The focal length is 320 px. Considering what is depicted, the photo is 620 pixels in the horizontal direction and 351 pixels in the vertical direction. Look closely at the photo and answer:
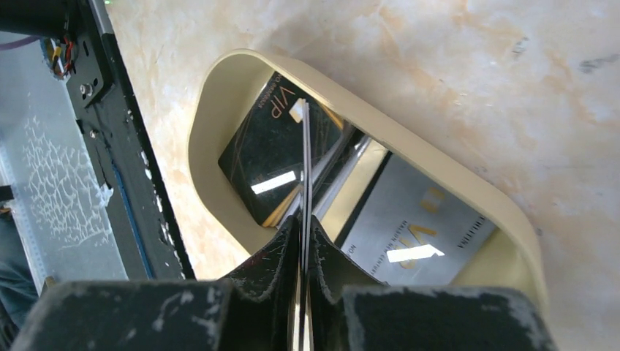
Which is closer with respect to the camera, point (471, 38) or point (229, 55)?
point (471, 38)

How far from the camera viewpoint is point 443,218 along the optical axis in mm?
145

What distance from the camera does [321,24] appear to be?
0.574 feet

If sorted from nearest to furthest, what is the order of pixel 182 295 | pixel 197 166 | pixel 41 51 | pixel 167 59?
pixel 182 295, pixel 197 166, pixel 167 59, pixel 41 51

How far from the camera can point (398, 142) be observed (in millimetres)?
124

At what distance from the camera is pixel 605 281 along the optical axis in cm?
12.4

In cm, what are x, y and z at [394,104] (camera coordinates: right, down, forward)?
(4.3, -3.7, 16.0)

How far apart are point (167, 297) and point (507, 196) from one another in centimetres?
14.6

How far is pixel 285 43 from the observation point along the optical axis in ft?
0.627

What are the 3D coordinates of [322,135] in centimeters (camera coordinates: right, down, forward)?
(0.6, -2.1, 16.1)

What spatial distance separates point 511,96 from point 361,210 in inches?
3.40

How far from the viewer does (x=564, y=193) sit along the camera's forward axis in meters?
0.126

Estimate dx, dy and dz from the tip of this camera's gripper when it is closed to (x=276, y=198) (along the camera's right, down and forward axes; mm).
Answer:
(-16, -8, 39)

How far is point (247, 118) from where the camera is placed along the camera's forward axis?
190 millimetres

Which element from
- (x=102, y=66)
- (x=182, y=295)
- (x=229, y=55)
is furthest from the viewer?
(x=102, y=66)

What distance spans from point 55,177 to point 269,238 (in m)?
0.439

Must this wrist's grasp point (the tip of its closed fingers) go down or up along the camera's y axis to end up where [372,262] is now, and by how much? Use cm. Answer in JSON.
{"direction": "down", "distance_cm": 2.5}

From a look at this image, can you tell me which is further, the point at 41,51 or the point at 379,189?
the point at 41,51

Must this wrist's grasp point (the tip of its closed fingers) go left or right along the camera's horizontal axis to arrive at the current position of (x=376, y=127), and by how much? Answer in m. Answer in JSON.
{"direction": "right", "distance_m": 0.031}

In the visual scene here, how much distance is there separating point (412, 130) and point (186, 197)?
210 mm

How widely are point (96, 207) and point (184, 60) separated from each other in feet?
0.832

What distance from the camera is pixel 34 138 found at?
0.480 metres

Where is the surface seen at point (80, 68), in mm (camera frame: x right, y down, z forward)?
(-248, -118, 336)

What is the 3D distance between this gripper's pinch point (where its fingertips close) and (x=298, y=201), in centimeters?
3.5

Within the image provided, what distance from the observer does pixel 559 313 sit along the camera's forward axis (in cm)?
13.5

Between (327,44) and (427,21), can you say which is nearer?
(427,21)

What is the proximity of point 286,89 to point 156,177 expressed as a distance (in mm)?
204
